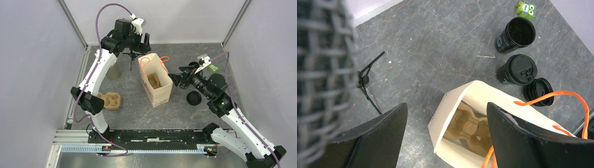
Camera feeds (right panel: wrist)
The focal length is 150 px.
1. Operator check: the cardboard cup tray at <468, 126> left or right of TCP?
Right, that's it.
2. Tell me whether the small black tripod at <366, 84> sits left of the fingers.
Yes
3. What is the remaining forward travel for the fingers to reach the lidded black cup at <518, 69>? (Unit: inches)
Close to 8.4 in.
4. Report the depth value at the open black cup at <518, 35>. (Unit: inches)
19.1 in or so.
